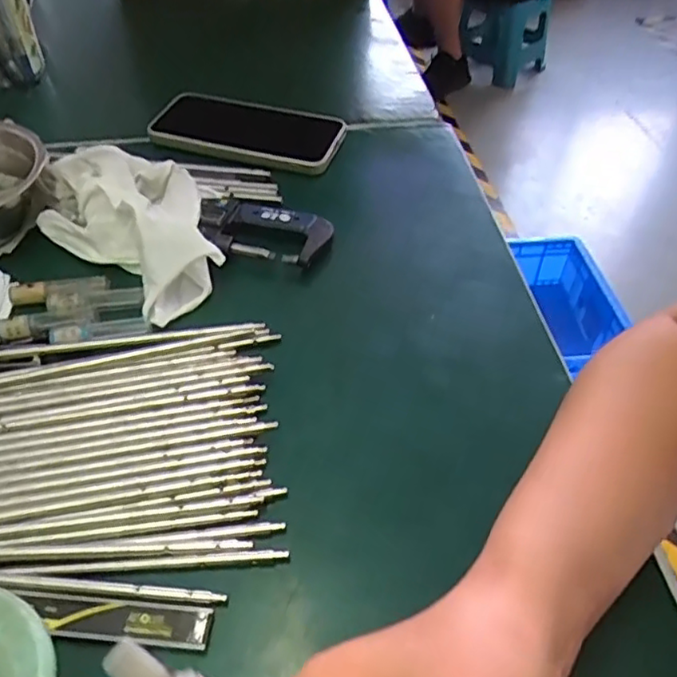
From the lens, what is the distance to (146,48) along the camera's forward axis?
0.812 m

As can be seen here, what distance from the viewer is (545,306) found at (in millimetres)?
1161

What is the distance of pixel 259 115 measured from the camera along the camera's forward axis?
0.531m

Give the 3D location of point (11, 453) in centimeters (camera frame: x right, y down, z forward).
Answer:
(-15.6, 5.5, 30.6)

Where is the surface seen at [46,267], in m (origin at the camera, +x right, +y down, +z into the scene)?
(-0.194, -0.047, 0.425)

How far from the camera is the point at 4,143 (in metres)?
0.434

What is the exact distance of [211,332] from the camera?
0.370 metres

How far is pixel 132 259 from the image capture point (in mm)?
403

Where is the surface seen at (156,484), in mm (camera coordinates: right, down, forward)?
(-85, 68, 296)

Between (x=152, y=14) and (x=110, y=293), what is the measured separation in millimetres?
525

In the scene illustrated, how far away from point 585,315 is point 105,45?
888 mm

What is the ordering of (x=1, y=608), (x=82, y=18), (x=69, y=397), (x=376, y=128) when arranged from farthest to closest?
(x=82, y=18) → (x=376, y=128) → (x=69, y=397) → (x=1, y=608)

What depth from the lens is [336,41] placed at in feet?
2.259

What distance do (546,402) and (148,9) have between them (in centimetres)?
68.2

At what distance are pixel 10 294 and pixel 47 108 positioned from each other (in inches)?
12.04

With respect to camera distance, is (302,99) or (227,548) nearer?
(227,548)

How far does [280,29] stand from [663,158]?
4.805ft

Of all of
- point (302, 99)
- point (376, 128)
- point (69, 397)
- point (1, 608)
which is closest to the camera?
point (1, 608)

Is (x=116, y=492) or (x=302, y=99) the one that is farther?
(x=302, y=99)

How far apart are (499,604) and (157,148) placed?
0.427 m

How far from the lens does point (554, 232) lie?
71.94 inches

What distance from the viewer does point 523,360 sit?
37.3 centimetres

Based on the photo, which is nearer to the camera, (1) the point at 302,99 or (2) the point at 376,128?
(2) the point at 376,128
